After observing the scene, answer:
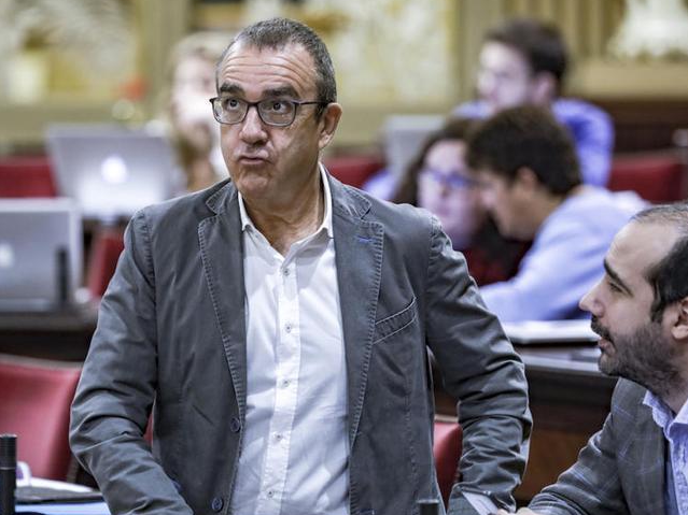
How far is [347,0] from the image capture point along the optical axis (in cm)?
2084

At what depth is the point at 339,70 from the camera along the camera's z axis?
68.5 ft

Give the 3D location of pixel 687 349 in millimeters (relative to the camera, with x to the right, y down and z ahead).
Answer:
(528, 142, 5364)

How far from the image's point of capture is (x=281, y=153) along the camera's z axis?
5.46m

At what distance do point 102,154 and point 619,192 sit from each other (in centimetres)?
218

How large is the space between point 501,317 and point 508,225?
2.32 ft

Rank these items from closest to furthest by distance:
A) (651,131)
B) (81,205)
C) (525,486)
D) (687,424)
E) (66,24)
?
(687,424), (525,486), (81,205), (651,131), (66,24)

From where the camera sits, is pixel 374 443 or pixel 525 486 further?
pixel 525 486

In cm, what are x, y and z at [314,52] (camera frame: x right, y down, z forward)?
(-5, -33, 552)

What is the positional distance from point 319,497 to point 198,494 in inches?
7.5

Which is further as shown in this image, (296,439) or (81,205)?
(81,205)

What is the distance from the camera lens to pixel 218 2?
69.8 ft

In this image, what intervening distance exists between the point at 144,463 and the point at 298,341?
375mm

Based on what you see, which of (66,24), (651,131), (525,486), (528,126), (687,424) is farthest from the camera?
(66,24)

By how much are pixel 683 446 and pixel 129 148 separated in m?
9.21

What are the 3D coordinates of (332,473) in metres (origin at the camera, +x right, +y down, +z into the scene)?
(-0.02, 0.34, 5.51)

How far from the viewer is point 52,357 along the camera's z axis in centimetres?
1032

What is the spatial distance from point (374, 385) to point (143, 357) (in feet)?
1.21

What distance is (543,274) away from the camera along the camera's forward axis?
9.49 m

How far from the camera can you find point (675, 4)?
669 inches

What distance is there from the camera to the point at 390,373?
5.56 m

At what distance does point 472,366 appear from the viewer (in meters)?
5.74

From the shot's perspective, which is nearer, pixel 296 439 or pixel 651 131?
pixel 296 439
